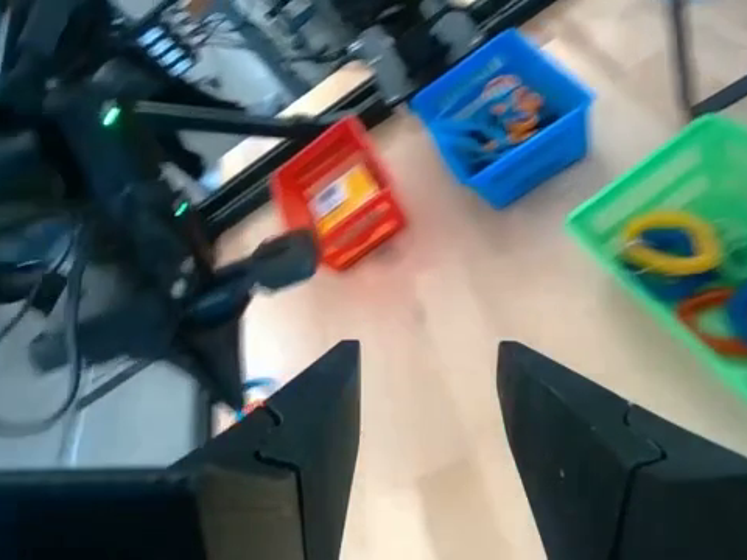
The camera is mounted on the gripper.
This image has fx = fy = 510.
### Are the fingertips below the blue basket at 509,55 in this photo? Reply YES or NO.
YES.

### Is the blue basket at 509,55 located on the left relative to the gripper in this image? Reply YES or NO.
NO.

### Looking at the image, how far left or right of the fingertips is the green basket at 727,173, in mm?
Estimate: 205 mm to the right.

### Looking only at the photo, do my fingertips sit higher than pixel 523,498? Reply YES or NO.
YES.

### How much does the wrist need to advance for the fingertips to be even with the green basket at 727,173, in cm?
That'd be 22.8 cm.

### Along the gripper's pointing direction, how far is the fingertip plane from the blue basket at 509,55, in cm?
42.6 cm forward.

